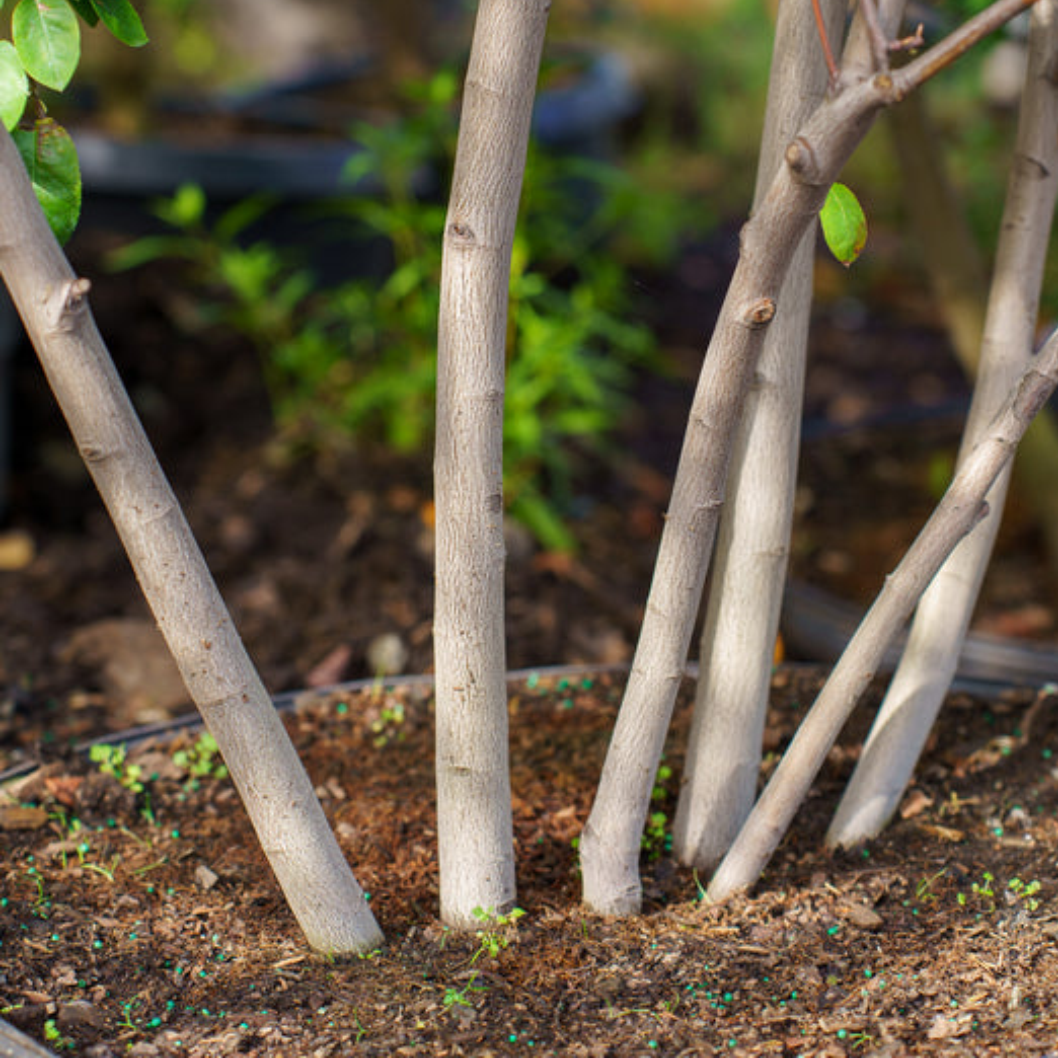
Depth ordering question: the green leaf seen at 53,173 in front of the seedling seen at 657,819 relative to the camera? yes
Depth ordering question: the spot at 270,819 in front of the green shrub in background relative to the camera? yes
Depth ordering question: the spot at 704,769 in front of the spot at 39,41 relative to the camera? no
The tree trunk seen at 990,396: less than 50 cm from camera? no
